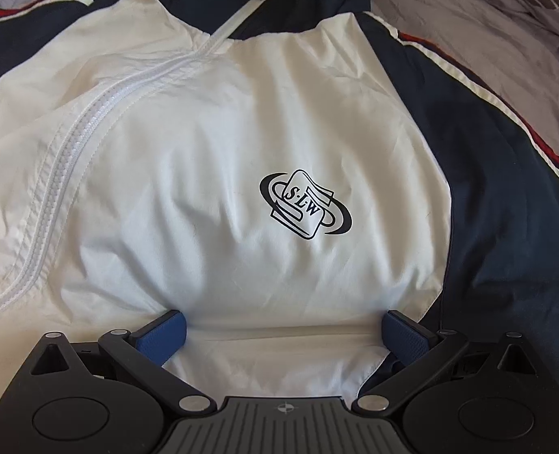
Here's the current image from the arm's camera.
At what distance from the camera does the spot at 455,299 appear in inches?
4.5 in
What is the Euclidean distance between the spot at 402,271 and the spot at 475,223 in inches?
1.9 in
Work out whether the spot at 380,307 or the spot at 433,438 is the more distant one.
the spot at 380,307
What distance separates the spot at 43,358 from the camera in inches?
2.4 in
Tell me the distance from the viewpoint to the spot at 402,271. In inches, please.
4.4 in
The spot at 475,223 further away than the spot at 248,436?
yes
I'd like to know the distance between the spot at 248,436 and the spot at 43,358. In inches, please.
2.6 in
